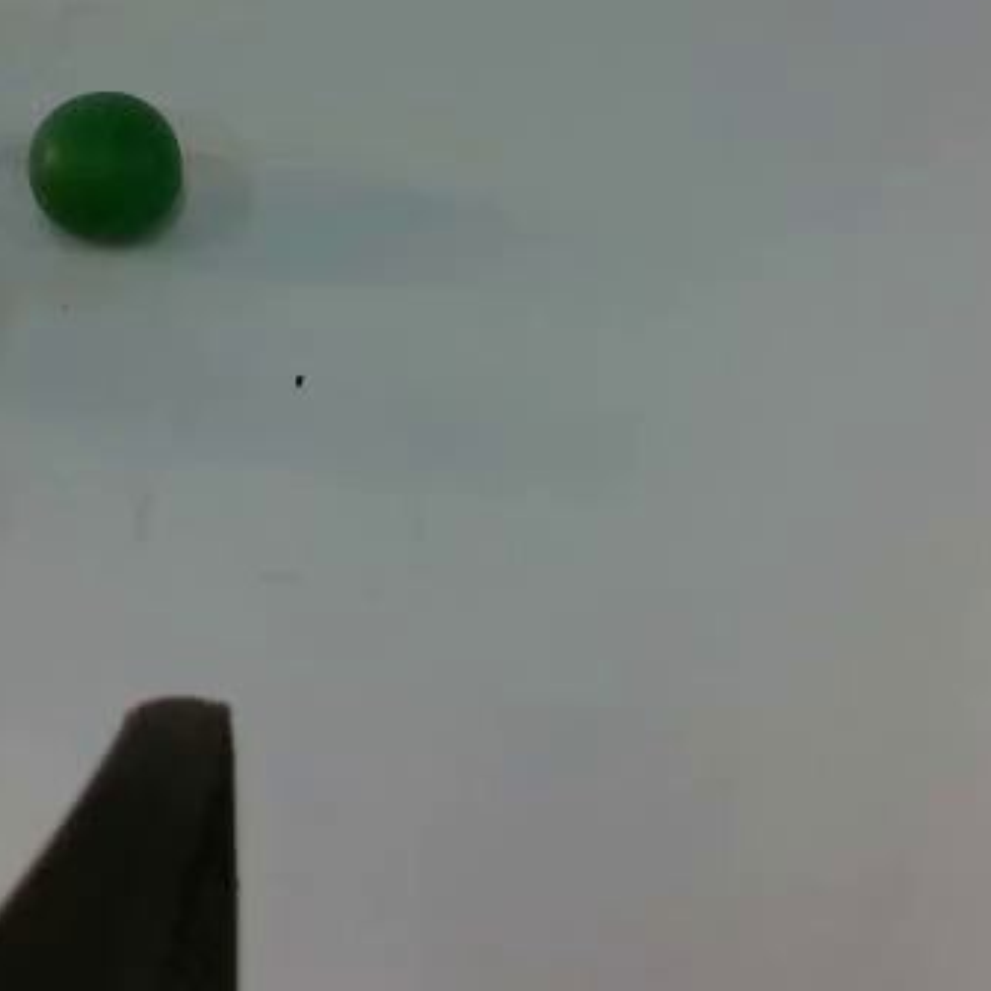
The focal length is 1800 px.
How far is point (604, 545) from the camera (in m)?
0.464
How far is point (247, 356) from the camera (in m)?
0.508
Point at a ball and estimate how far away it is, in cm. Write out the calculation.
Location: (107, 155)
Opposite edges: (28, 168), (181, 168)
Size in pixels = 181 - 28 = 153 px
Real size: about 4.4 cm
Distance from the camera = focal length * real size / size in pixels = 1800 * 4.4 / 153 = 51.8 cm
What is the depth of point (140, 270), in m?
0.529
